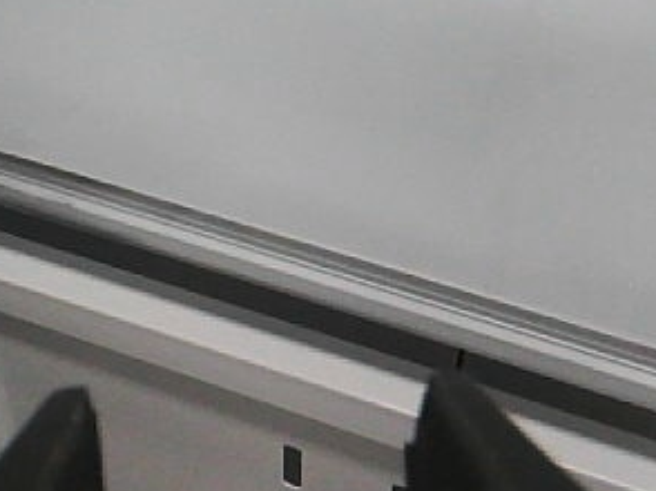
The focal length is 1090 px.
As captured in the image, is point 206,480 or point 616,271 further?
point 206,480

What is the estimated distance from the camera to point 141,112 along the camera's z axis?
32.0 cm

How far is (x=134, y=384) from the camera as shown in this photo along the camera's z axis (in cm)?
42.1

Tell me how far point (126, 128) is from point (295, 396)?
0.117m

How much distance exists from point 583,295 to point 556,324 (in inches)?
0.55

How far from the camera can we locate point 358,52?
0.281 metres

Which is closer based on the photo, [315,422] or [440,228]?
[440,228]

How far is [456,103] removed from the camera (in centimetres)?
28.1

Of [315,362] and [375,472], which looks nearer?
[315,362]

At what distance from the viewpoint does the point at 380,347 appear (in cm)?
36.1

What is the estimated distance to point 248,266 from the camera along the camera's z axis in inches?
13.46

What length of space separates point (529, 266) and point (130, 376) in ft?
0.575

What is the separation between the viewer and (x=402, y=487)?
0.408m

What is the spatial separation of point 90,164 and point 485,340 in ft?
0.438

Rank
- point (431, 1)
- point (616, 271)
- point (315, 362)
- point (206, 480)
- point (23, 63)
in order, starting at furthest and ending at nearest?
point (206, 480) > point (315, 362) > point (23, 63) > point (616, 271) > point (431, 1)

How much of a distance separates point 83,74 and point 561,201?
14.1 cm

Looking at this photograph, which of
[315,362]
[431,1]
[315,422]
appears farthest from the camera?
[315,422]

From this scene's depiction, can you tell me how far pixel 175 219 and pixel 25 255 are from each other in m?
0.069

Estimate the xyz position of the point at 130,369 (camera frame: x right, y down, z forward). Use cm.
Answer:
(-7.5, 4.7, 41.5)

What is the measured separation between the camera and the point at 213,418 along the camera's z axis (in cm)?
41.9

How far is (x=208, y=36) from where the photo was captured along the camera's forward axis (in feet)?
0.963

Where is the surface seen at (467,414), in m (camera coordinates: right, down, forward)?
(0.013, 0.015, 0.104)

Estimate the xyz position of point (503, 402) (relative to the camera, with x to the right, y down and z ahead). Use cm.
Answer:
(5.4, 4.9, 35.1)
